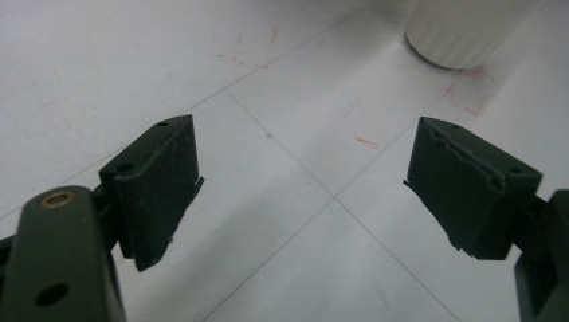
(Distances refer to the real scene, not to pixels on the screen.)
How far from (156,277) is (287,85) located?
0.421 feet

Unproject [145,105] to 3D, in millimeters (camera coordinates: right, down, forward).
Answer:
(-79, -32, 166)

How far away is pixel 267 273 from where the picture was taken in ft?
0.428

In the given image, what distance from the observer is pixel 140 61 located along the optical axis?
0.180 metres

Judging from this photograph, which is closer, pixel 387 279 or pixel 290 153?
pixel 387 279

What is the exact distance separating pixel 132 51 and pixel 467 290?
23.0 cm

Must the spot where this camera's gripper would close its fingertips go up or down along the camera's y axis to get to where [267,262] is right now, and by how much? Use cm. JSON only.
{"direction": "down", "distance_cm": 5.1}

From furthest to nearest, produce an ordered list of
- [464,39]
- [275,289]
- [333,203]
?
[464,39], [333,203], [275,289]

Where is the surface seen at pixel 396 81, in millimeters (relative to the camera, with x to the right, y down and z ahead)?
(76, -54, 197)

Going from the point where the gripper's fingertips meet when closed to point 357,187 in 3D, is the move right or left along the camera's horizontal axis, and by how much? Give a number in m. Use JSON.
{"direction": "right", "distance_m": 0.034}

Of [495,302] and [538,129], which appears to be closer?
[495,302]

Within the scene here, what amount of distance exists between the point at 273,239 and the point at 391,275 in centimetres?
5.8

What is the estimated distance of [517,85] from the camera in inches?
8.15

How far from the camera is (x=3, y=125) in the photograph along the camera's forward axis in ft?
0.490

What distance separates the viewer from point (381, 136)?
0.174 meters

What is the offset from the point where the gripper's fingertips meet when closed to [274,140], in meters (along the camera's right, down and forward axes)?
(-0.010, -0.007, 0.056)

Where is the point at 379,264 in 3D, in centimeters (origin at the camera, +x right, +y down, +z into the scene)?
(4.5, 4.9, 13.8)

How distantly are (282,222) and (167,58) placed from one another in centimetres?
12.7

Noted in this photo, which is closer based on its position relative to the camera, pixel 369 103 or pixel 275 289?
pixel 275 289

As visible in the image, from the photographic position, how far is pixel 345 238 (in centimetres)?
14.2

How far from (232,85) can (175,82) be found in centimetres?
3.4

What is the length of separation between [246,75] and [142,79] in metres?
0.062

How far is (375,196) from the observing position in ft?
0.507

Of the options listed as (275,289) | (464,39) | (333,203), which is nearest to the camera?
(275,289)

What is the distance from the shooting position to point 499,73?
0.211 meters

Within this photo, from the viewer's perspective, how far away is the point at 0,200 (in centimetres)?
13.2

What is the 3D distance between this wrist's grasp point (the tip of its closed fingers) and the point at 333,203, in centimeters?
5.4
